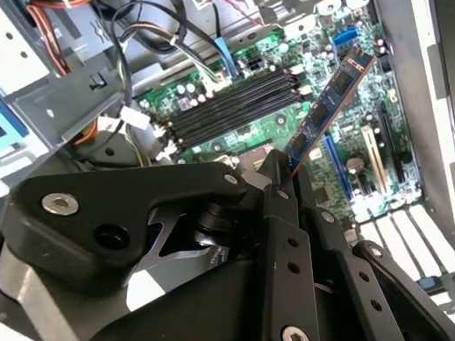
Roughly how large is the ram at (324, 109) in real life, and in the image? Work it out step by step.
Physical size ≈ 5.2 cm
Edge pixels: (290, 158), (364, 54)
Size in pixels = √((364 − 290)² + (158 − 54)²) = 128 px
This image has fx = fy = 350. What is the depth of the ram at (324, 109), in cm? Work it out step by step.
Depth = focal length × physical size / size in pixels = 350 × 5.2 / 128 = 14.2 cm
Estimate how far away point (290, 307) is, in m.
0.070
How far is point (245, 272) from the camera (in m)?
0.083
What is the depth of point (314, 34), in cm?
32.0
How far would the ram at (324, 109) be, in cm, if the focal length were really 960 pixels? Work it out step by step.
Depth = focal length × physical size / size in pixels = 960 × 5.2 / 128 = 39.0 cm
